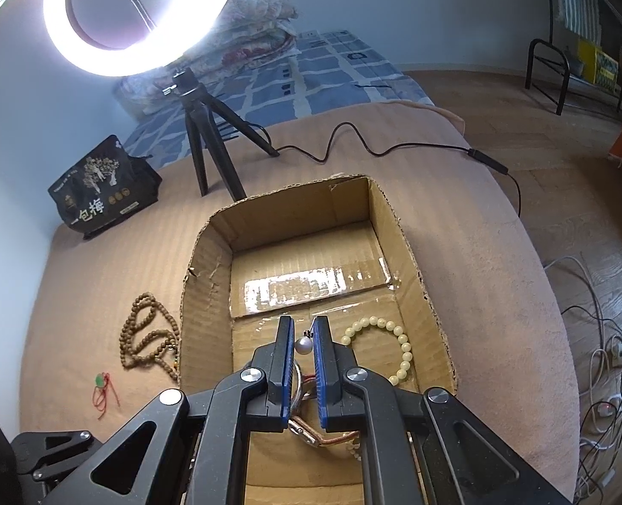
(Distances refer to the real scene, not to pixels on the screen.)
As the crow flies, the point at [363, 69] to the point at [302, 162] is 45 centimeters.
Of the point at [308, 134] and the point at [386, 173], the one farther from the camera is the point at [308, 134].
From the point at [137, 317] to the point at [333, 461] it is 28 centimeters.
